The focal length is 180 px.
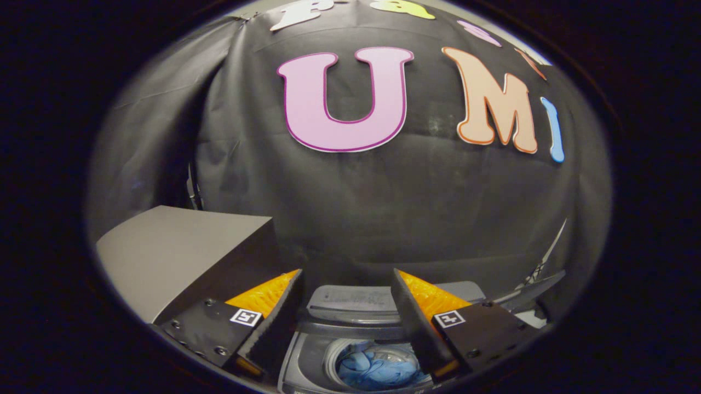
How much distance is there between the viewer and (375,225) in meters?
0.433

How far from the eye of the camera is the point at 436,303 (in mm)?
85

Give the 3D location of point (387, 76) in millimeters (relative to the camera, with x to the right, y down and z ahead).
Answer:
(65, -296, 270)

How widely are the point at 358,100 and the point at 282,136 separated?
0.204m

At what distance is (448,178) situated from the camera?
35.7cm

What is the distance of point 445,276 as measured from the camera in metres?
0.464

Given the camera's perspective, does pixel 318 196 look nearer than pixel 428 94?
No

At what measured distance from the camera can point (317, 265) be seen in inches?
20.63

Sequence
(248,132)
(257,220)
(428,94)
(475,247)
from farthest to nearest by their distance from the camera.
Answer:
(475,247)
(248,132)
(428,94)
(257,220)

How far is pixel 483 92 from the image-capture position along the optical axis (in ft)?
0.772

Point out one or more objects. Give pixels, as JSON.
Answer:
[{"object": "washer", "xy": [307, 361]}]

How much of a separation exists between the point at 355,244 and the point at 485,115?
1.588ft

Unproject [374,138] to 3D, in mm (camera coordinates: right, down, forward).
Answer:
(39, -154, 345)

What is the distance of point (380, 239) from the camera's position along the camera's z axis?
447 mm

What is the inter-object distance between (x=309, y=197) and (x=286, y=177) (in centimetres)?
8.2

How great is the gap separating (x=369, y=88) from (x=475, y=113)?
0.743 feet

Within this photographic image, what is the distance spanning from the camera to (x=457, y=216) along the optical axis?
392mm

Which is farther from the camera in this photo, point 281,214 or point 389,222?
point 281,214
